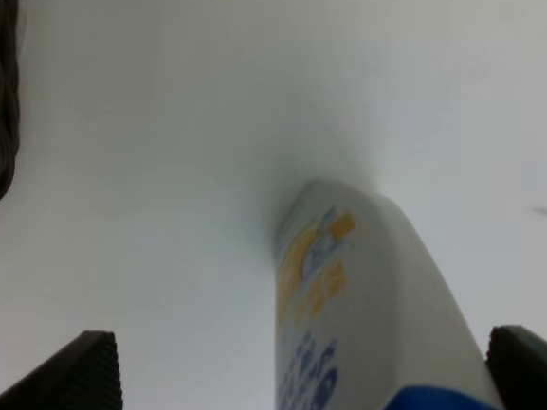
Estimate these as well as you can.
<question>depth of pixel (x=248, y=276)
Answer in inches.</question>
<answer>8.5 in</answer>
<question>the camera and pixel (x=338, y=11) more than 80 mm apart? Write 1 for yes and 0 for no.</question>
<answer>1</answer>
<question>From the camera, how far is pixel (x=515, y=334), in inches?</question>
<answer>4.4 in</answer>
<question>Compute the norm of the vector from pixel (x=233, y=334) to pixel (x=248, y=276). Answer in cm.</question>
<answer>2.6 cm</answer>
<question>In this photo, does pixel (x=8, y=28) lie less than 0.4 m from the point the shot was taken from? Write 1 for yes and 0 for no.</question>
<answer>1</answer>
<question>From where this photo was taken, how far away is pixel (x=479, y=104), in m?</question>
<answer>0.195 m</answer>
